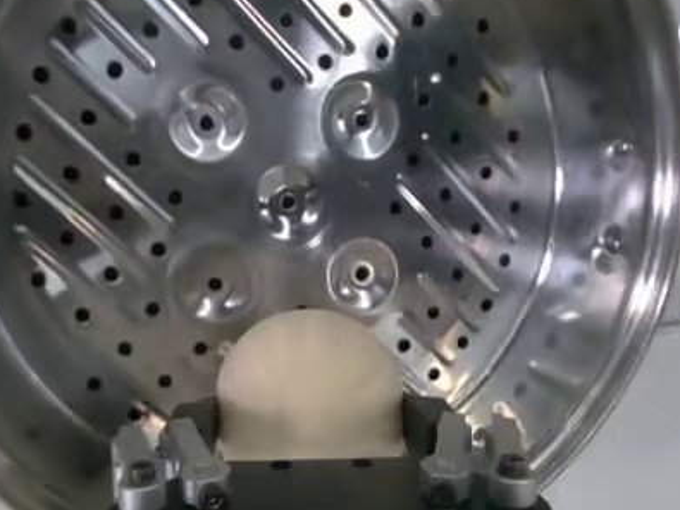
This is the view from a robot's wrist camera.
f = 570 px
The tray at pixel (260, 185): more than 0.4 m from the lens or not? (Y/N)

N

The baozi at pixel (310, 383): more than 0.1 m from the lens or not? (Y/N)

Y

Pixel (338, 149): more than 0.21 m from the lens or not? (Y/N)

Y

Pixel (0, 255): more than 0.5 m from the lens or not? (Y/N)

N

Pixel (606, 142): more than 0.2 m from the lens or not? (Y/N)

Y

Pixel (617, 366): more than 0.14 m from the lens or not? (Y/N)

Y

